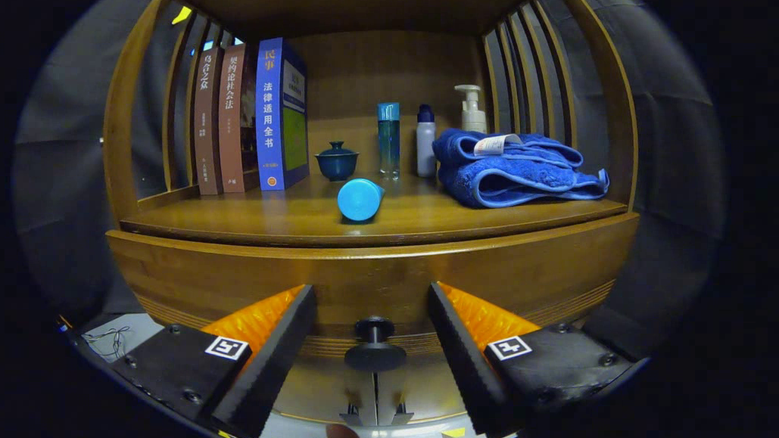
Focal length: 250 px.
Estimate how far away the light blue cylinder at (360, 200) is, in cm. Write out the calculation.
True size ≈ 3.1 cm
Endpoints: (338, 192), (379, 207)
Size in the image = √((379 − 338)² + (207 − 192)²) = 44 px
Distance from the camera = focal length × true size ÷ size in the image = 250 × 3.1 ÷ 44 = 17.6 cm
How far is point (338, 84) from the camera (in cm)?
44.8
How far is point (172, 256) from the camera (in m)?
0.126
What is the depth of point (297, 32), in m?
0.403
